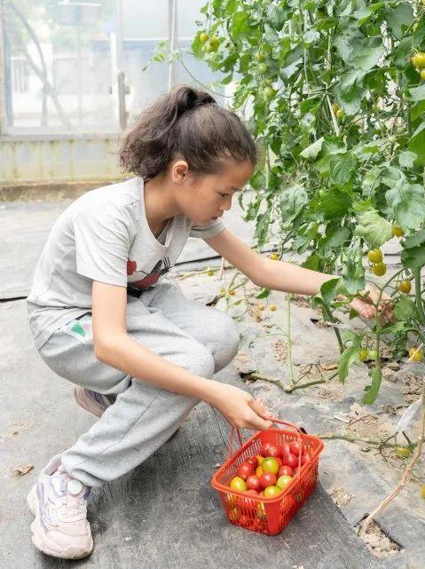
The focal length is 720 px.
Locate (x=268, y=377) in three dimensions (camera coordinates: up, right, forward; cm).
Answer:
(-28, 17, 213)

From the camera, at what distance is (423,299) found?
5.38 ft

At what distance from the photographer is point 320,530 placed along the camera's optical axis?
4.72ft

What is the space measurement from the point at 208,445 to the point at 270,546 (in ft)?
1.37

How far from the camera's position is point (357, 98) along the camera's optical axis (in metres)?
1.42

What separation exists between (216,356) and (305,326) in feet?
2.85

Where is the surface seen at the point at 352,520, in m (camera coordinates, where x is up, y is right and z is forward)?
(-0.48, 0.29, 1.48)

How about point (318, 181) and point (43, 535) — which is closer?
point (43, 535)

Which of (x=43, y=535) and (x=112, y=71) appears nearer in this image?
(x=43, y=535)

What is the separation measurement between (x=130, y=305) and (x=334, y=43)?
0.76 metres

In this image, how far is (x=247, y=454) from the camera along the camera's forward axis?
1.65 metres

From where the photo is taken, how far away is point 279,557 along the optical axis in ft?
4.50

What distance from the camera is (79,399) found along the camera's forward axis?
1849 mm

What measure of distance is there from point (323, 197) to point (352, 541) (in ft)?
2.18

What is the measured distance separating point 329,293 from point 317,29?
710mm

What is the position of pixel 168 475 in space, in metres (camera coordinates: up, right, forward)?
(-0.44, -0.10, 1.66)

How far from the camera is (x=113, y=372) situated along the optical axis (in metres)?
1.60

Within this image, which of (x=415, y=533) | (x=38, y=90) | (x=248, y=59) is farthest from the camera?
(x=38, y=90)

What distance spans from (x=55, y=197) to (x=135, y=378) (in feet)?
15.1

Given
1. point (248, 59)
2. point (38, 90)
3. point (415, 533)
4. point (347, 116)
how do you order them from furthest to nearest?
point (38, 90) > point (248, 59) > point (347, 116) > point (415, 533)

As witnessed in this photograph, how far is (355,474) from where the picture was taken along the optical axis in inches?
63.7

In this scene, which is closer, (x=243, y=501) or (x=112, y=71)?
(x=243, y=501)

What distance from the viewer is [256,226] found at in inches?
86.9
